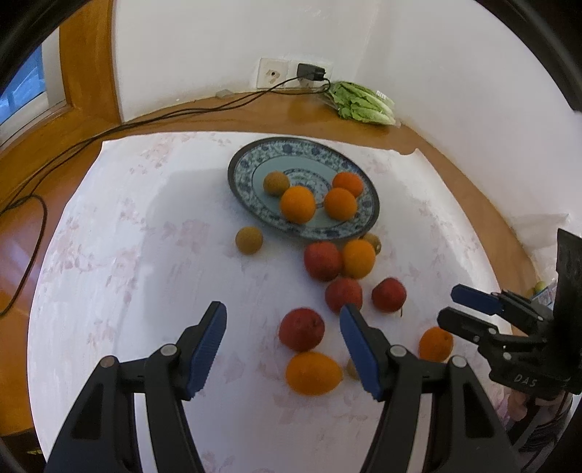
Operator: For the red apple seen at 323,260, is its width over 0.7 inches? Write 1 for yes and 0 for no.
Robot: 1
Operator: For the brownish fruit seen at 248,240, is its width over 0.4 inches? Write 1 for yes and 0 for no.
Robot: 1
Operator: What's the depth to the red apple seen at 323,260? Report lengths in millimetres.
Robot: 174 millimetres or so.
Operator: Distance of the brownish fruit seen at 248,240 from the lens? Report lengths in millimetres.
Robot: 180 millimetres, roughly.
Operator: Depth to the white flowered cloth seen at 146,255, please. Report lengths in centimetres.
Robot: 17.0 centimetres, roughly.
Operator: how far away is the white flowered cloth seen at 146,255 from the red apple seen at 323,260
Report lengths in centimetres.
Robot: Just about 15.2 centimetres.
